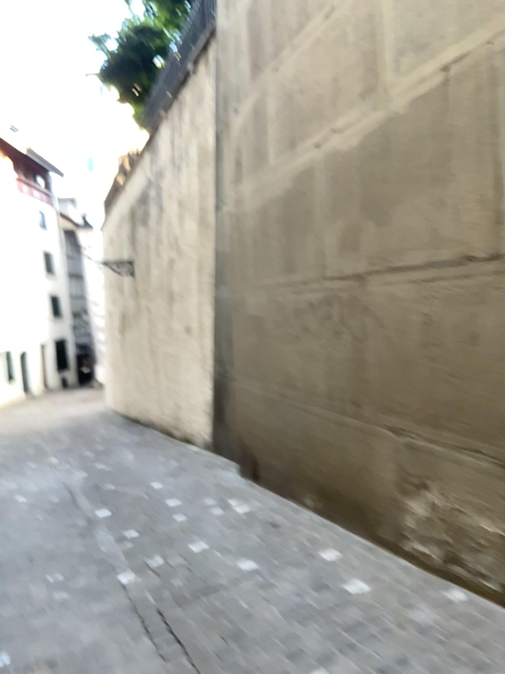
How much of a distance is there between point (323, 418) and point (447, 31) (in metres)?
2.66

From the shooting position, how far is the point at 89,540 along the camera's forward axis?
447cm

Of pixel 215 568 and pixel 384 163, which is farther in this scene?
pixel 215 568

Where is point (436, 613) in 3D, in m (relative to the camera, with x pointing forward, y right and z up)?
(2.58, 0.85, -1.30)

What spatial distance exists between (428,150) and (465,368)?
1121 mm

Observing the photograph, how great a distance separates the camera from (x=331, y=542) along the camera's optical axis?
367 centimetres

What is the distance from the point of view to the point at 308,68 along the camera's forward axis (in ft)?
13.6

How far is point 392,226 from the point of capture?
3.24 metres

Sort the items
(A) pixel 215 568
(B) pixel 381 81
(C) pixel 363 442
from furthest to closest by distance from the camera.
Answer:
(C) pixel 363 442 > (A) pixel 215 568 > (B) pixel 381 81

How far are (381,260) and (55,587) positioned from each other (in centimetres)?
285

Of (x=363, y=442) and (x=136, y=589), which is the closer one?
(x=136, y=589)

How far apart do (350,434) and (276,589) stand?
1214 mm

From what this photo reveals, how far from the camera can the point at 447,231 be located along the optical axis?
9.15 feet

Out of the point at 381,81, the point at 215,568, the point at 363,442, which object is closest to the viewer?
the point at 381,81

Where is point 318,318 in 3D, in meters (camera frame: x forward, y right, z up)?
(4.24, 0.50, 0.08)

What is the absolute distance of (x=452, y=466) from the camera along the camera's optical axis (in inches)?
114

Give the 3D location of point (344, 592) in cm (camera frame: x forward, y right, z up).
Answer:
(291, 48, -136)

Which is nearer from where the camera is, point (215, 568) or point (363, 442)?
point (215, 568)

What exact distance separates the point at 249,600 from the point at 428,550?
102 cm

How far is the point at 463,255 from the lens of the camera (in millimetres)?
2697

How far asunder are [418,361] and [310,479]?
6.07 ft

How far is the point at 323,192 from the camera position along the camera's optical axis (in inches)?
158

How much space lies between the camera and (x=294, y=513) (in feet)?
14.6
